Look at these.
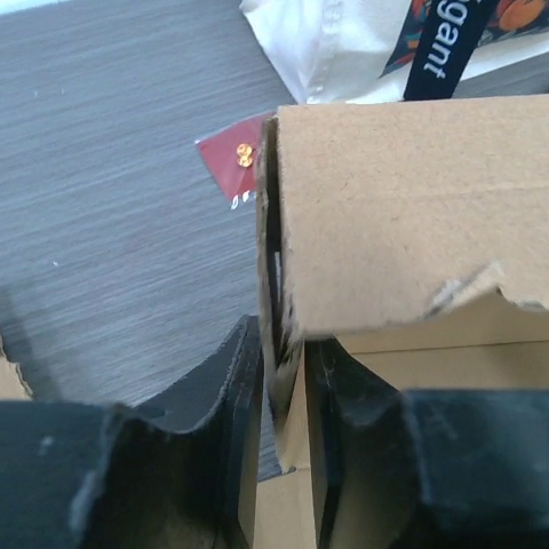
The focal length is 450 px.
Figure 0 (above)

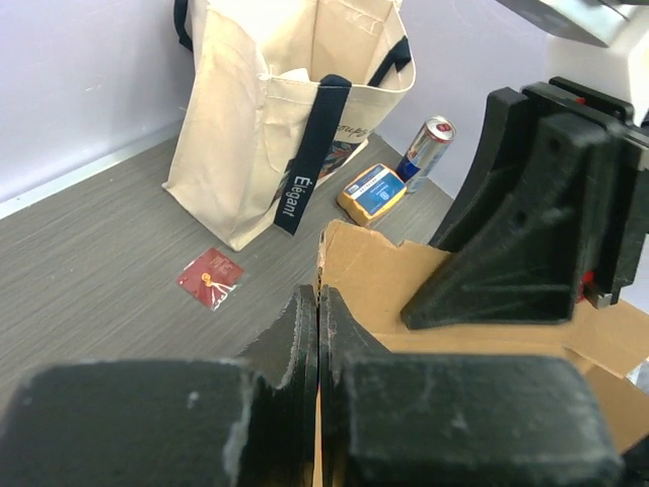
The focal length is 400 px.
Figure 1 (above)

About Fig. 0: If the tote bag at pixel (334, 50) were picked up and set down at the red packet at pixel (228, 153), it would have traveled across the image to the left.
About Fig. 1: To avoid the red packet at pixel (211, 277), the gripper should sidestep right.
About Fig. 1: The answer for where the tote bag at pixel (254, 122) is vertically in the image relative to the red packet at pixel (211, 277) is up.
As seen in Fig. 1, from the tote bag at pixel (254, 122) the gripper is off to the right.
